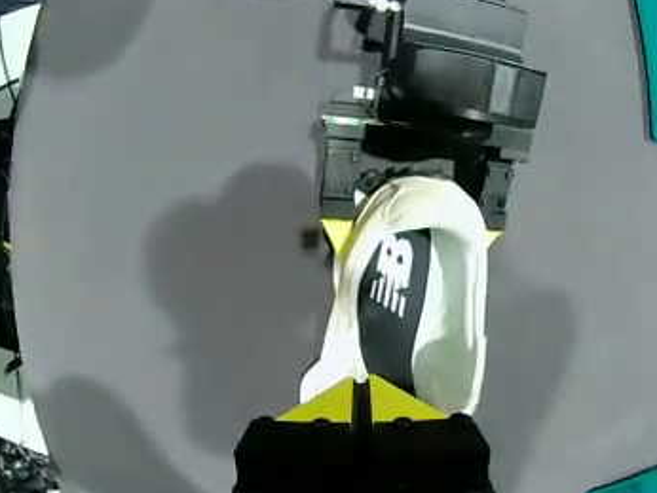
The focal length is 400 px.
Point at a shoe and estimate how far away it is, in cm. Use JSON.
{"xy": [405, 323], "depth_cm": 27.4}
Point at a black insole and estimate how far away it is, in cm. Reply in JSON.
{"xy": [394, 281], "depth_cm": 26.5}
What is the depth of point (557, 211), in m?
0.315
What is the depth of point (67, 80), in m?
0.268
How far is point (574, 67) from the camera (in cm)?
30.9
